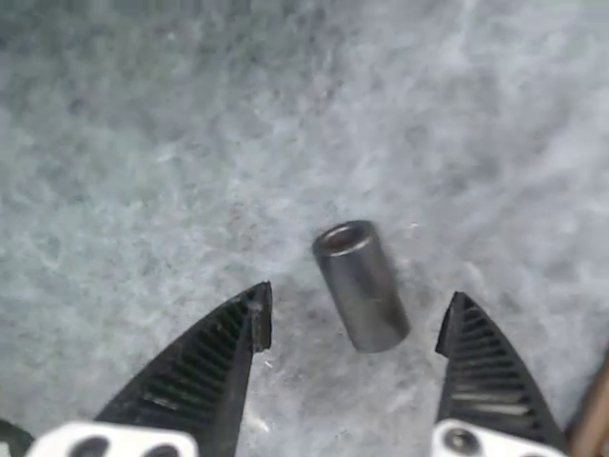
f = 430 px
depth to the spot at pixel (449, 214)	6 in.
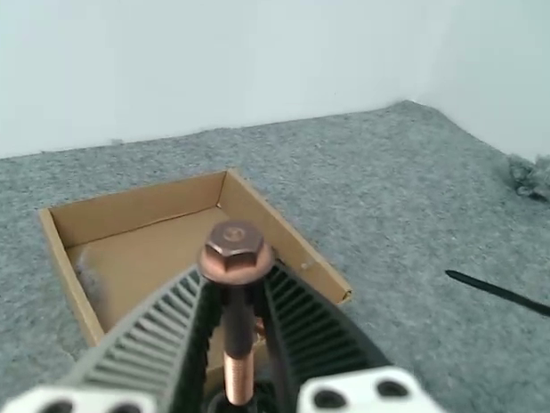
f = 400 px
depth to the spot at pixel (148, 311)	4 in.
